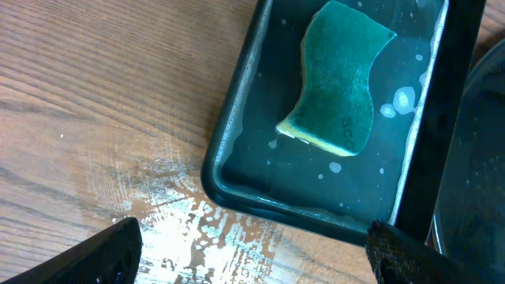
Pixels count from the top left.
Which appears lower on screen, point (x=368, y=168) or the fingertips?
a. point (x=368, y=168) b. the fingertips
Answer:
b
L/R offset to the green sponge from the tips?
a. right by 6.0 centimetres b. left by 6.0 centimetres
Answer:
a
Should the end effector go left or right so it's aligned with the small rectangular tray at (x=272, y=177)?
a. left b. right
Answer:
b
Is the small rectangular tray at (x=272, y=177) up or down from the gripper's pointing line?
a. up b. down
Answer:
b
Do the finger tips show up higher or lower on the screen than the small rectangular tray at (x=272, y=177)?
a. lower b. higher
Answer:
a
